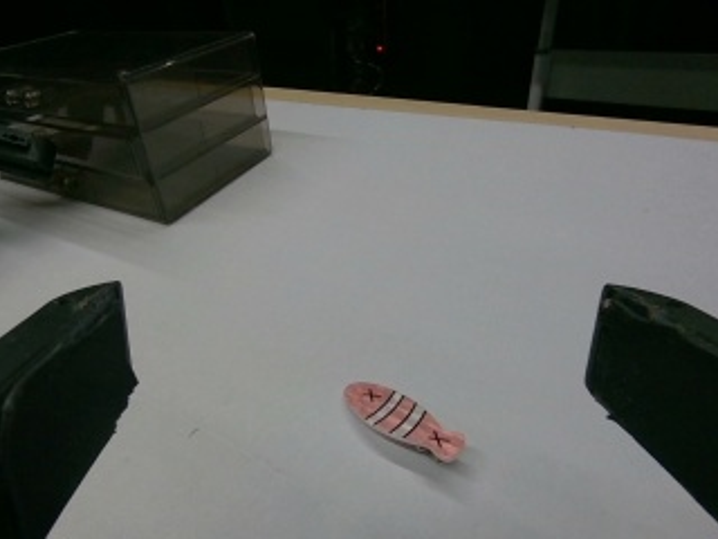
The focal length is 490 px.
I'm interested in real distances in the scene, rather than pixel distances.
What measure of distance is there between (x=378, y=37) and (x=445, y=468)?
150.2 cm

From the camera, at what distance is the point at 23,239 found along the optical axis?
33.7 cm

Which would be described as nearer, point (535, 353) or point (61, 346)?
point (61, 346)

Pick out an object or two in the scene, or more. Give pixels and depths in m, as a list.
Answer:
- pink fish [404, 418]: 0.193 m

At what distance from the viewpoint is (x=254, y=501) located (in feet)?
0.570

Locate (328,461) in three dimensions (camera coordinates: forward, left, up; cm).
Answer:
(18.6, 1.2, -7.3)

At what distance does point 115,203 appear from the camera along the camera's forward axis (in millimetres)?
354

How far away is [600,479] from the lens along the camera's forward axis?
0.177m

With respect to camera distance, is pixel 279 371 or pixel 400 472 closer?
pixel 400 472

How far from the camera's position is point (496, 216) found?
320 mm

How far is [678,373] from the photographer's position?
0.074m

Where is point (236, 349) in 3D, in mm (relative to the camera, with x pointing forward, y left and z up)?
(237, 61, -39)

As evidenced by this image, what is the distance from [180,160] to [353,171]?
0.434 ft

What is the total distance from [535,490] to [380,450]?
5.5cm

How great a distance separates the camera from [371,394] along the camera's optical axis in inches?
8.14

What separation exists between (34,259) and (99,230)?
0.047 meters

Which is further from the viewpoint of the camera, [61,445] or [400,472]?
[400,472]

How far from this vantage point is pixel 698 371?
0.234 ft
